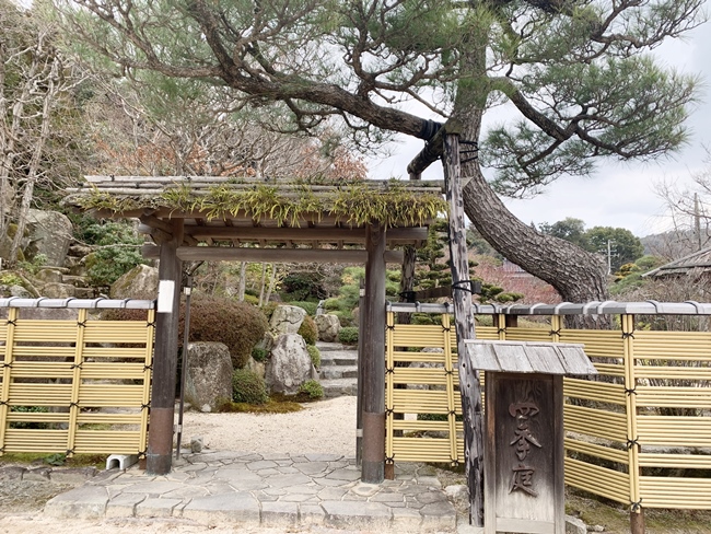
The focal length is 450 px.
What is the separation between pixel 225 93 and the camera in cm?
564

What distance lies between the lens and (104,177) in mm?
4719

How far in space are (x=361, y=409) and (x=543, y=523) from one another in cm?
236

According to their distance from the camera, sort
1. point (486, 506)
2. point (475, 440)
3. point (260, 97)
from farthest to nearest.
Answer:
point (260, 97)
point (475, 440)
point (486, 506)

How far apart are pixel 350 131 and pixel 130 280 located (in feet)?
20.8

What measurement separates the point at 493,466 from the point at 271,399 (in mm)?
6946

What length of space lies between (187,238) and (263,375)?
5517mm

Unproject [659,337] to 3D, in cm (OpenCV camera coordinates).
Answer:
(264, 61, 392)

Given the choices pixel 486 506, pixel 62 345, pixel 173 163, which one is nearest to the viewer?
pixel 486 506

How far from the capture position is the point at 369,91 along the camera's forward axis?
5254 mm

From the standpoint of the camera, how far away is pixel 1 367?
4.96m

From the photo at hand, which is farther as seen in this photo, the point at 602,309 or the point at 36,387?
the point at 36,387

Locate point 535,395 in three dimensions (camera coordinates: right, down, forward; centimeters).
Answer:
(145, 103, 363)

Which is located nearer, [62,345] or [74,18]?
[74,18]

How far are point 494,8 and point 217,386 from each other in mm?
7624

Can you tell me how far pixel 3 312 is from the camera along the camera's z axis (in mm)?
5789

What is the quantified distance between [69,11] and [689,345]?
20.2ft

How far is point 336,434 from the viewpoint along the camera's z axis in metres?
7.36

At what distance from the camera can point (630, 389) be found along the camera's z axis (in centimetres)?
386

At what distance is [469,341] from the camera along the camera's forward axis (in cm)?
373

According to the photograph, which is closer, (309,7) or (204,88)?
(309,7)

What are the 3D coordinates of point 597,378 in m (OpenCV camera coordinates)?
(2.81, 1.29, 5.22)

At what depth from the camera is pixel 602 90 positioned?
5.27 metres
